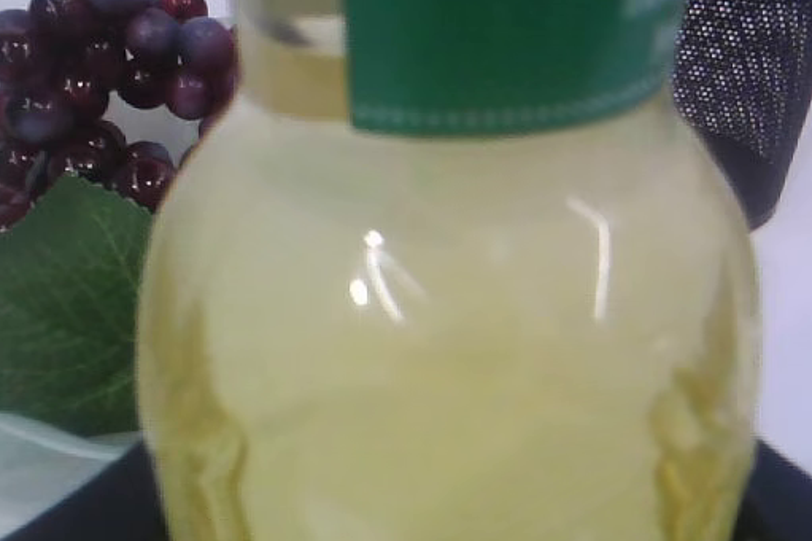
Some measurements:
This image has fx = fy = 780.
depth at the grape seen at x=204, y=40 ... 25.4 cm
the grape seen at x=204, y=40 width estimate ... 1.7 cm
